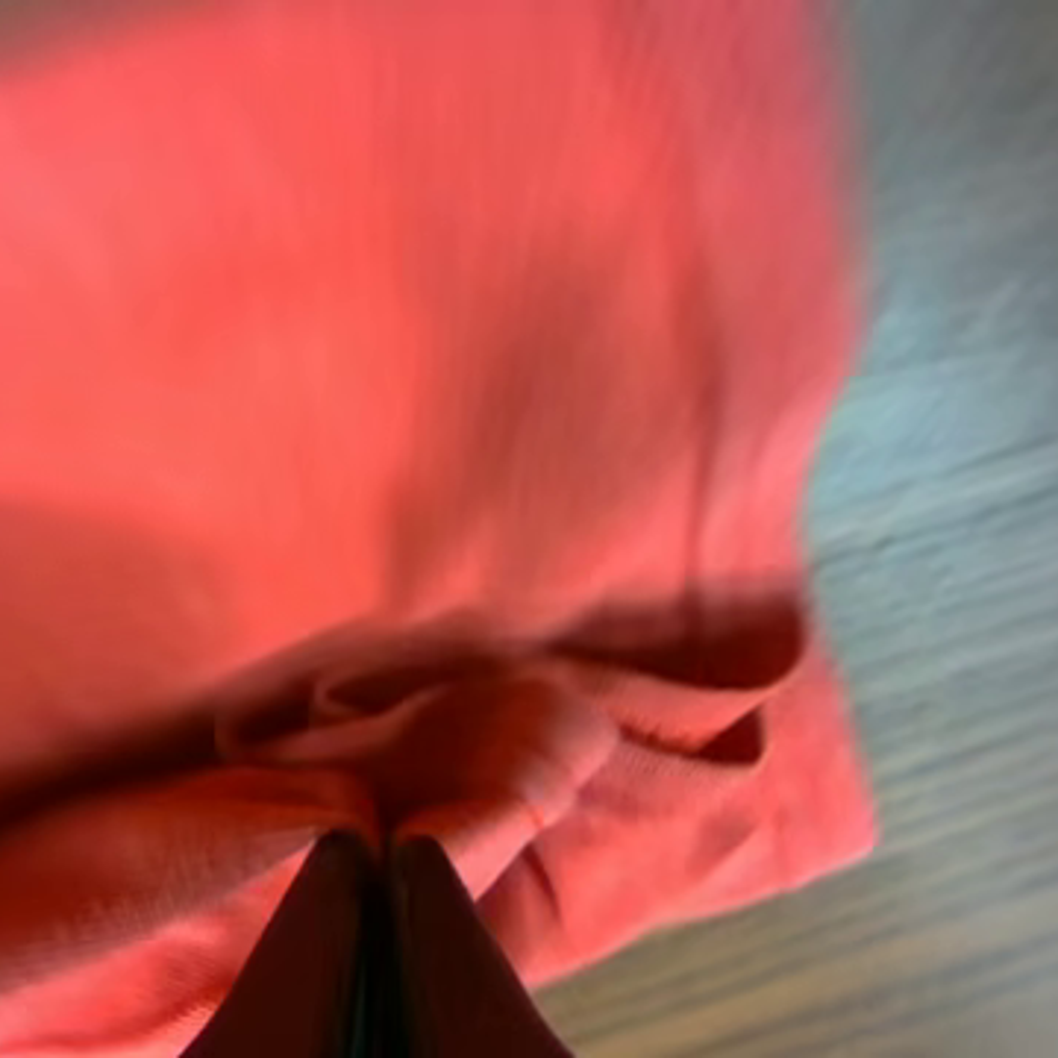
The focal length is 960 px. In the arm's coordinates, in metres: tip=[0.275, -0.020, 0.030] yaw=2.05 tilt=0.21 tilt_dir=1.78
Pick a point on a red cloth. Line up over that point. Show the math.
Red cloth: at (130, 489)
Going straight down, the gripper lands at: (337, 654)
Offset right in the picture ≈ -0.025 m
Offset up in the picture ≈ 0.026 m
Picture right, in the arm's axes = (cos(yaw), sin(yaw)) = (cos(2.05), sin(2.05)) = (-0.461, 0.887)
Picture up, in the arm's axes = (-sin(yaw), cos(yaw)) = (-0.887, -0.461)
Move = offset right × picture right + offset up × picture up = -0.025 × (-0.461, 0.887) + 0.026 × (-0.887, -0.461) = (-0.012, -0.034) m
Goal = tip + move = (0.275, -0.020) + (-0.012, -0.034) = (0.263, -0.054) m
Length of the move = √((-0.012)² + (-0.034)²) = 0.036 m
Lined up before moving (within 0.02 m)? 0.036 ≥ 0.02, so no
